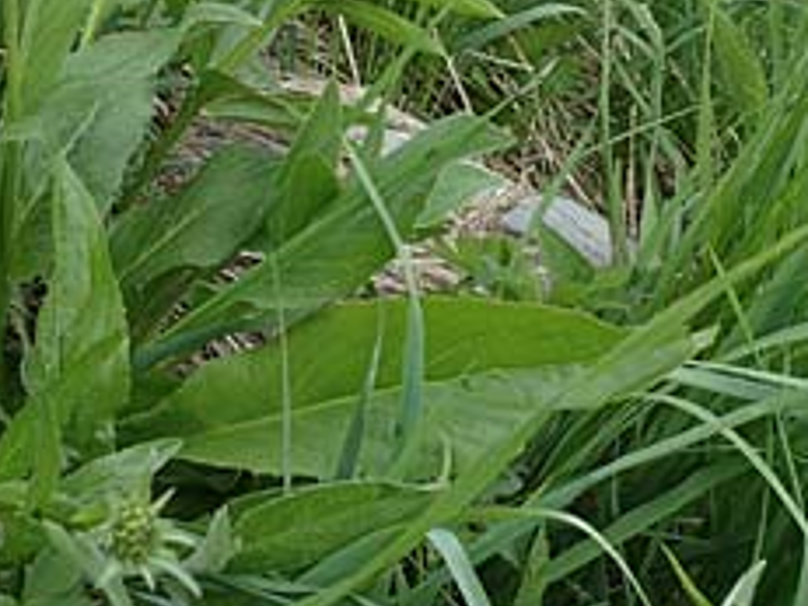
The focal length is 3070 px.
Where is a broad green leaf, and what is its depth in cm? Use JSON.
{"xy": [452, 394], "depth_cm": 76.9}
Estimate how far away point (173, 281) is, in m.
0.822
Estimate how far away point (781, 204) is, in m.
0.837
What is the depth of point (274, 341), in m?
0.809
